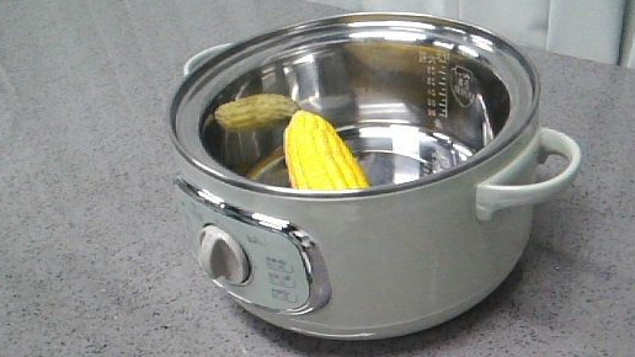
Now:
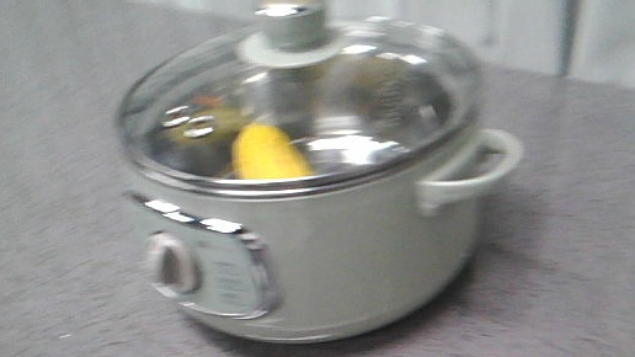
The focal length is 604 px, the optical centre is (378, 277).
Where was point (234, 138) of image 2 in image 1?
[281, 124]
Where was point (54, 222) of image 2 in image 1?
[102, 201]
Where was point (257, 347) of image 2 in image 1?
[305, 340]
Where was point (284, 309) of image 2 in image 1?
[334, 307]
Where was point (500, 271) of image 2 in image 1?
[552, 272]
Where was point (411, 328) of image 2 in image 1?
[461, 328]
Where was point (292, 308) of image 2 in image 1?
[341, 306]
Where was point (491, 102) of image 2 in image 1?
[544, 91]
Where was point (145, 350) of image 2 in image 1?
[195, 337]
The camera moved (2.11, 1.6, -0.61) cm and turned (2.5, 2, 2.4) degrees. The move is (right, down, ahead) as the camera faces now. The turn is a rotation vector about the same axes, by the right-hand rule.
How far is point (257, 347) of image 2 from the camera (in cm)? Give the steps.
Same point in image 1: (305, 340)
Lens distortion: small
Without the rotation = (305, 340) rotated by (-2.5, -2, -2.4) degrees = (286, 371)
Disparity in x = 286 - 257 = 29 px
Pixels from centre = 286 - 378 = -92 px
Depth = (focal length * move right - pixels from centre * move ahead) / disparity = (604 * 2.11 - (-92) * (-0.61)) / 29 = (1274.44 - 56.12) / 29 = 1218.32 / 29 = 42.0 cm
